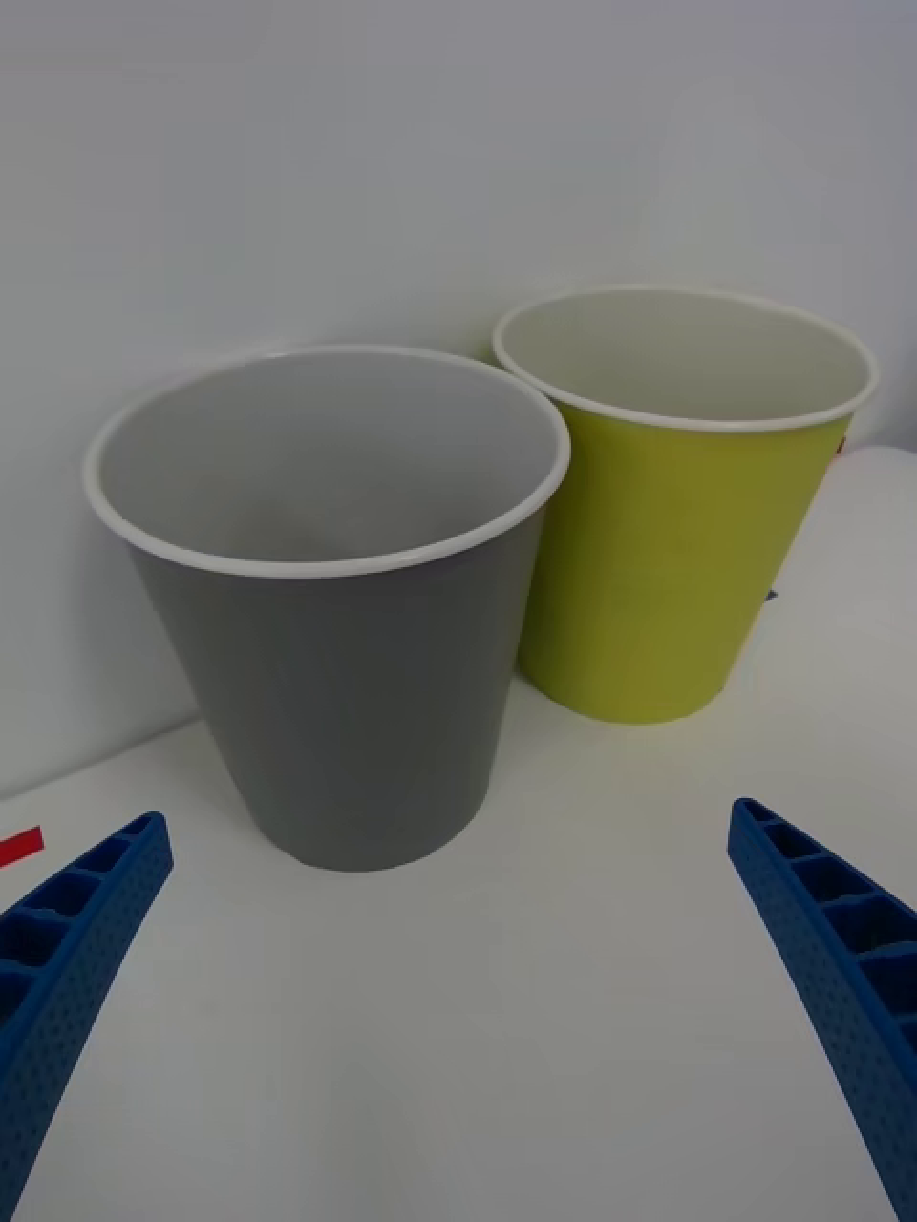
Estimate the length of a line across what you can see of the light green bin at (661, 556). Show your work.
True size ~ 27.0 cm
Edge pixels: (679, 291), (712, 697)
Size in pixels = sqrt((712 - 679)**2 + (697 - 291)**2) = 407 px
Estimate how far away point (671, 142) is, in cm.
46.3
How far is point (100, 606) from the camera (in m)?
0.420
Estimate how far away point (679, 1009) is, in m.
0.360
